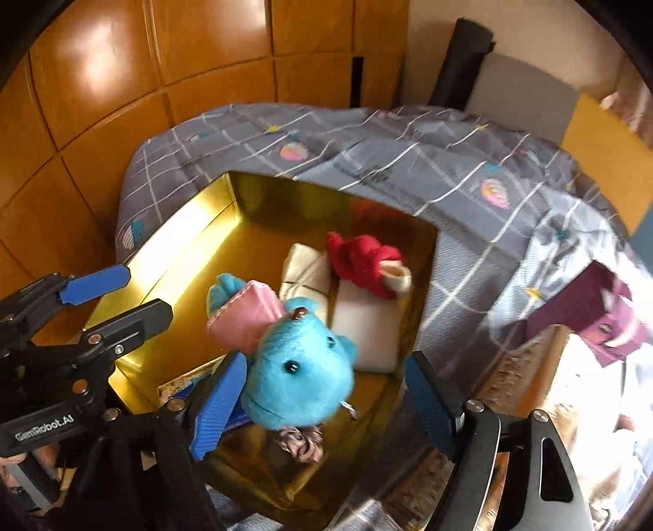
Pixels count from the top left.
Compared to point x=138, y=277, how much farther from the lens is point x=166, y=195, in cm?

About 13.4 cm.

Compared to point x=411, y=484, how much farther from the lens is point x=191, y=175, in cm?

About 27.9 cm.

Compared to point x=257, y=367, how much farther from the lens is point x=490, y=230, in cm?

About 16.6 cm.

how far point x=411, y=484 from point x=191, y=175
(in cm)

About 53.1 cm.

What's the range from the camera to point x=267, y=165, in cm?

About 39.4 cm.

